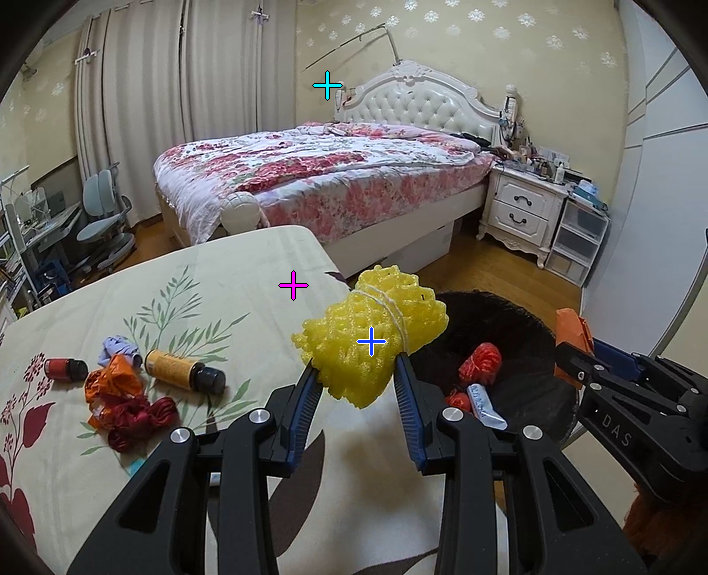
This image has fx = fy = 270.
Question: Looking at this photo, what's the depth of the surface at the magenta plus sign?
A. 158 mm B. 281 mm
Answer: B

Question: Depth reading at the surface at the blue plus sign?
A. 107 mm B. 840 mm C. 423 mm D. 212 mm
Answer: A

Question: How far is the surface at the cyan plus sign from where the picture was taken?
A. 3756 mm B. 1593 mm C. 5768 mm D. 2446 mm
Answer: D

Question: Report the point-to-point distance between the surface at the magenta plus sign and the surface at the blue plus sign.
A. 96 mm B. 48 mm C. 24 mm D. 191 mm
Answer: D

